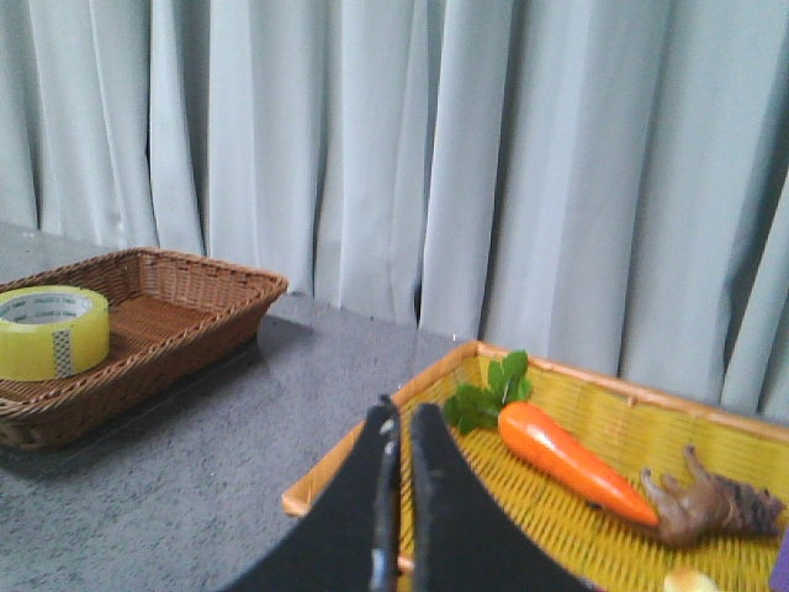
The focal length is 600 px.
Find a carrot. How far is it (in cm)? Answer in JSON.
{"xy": [535, 438], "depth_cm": 48.2}
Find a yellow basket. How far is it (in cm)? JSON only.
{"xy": [636, 426], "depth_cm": 50.4}
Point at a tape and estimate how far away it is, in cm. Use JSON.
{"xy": [53, 326], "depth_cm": 55.0}
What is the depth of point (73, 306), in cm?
62.1
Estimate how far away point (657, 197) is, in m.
0.64
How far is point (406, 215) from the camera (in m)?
0.73
